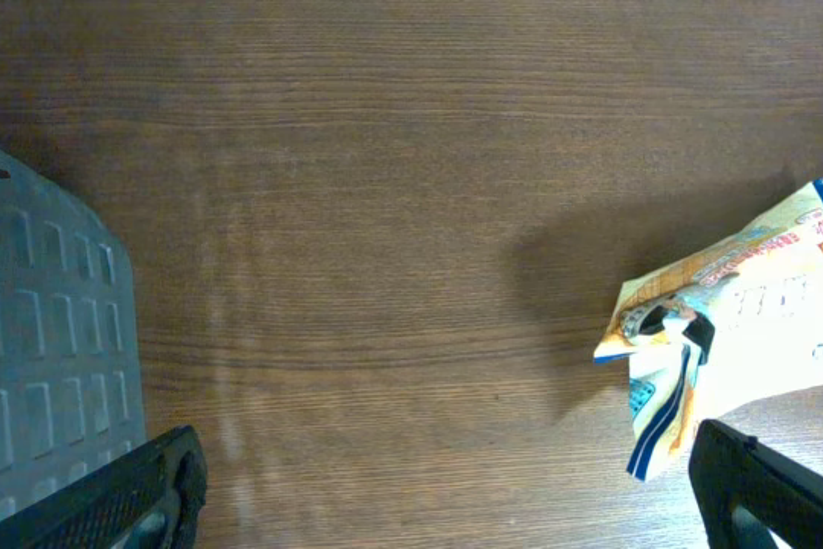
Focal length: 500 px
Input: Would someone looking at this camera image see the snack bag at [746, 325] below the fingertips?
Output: no
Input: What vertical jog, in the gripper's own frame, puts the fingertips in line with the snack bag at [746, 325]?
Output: down by 0.086 metres
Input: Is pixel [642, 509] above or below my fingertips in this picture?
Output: below
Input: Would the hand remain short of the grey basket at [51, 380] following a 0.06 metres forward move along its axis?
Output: yes
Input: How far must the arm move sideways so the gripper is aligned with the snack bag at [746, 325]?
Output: right by 0.179 metres
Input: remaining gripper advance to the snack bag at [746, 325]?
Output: 0.184 metres
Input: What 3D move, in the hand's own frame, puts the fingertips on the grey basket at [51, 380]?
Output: left by 0.175 metres, then down by 0.063 metres, then forward by 0.101 metres
